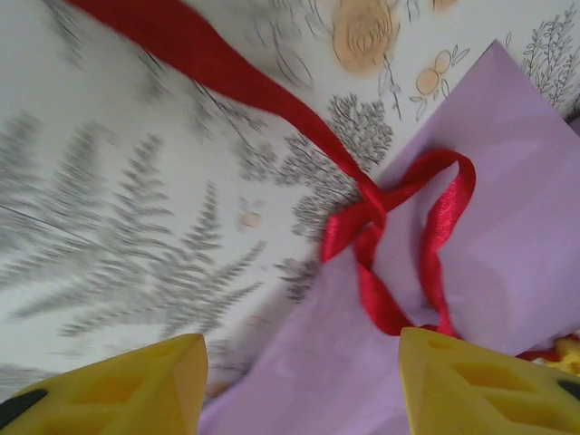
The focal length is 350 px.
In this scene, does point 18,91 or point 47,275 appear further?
point 47,275

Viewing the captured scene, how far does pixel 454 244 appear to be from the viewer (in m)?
0.207

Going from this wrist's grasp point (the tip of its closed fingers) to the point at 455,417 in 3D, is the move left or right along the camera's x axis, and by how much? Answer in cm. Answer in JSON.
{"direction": "right", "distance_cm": 2.6}

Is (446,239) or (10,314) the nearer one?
(10,314)

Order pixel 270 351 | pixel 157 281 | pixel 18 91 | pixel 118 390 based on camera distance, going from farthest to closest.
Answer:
pixel 270 351
pixel 157 281
pixel 18 91
pixel 118 390

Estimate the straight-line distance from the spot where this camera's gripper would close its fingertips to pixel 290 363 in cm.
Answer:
13.6

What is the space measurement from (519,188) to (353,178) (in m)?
0.108

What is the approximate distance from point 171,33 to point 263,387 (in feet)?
0.653

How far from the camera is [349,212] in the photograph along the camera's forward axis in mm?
177

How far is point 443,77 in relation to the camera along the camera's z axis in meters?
0.162

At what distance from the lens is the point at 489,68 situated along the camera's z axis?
0.557ft

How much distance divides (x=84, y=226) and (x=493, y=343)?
28.0cm

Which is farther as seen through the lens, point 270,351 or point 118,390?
point 270,351

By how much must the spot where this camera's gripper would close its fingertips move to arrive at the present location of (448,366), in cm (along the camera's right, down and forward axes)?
(2.9, -0.5, -2.4)

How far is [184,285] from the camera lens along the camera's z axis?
17.2cm

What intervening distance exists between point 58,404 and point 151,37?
0.100m

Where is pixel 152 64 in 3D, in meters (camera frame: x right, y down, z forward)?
(-0.046, -0.050, 0.114)

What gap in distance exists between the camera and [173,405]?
72 mm

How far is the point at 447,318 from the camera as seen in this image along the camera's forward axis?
223 millimetres

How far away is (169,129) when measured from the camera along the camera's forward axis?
5.02 inches

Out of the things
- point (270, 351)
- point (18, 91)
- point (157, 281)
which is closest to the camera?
point (18, 91)

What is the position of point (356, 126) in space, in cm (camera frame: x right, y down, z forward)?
(2.9, -4.1, 15.9)

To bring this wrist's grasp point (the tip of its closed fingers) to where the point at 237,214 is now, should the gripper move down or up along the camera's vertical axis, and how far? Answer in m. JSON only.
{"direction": "up", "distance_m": 0.036}

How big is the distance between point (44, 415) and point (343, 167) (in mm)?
127

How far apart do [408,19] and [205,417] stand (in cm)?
25.2

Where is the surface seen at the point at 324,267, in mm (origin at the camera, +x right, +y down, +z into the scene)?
(17, 27, 191)

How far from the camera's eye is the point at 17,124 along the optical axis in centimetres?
10.8
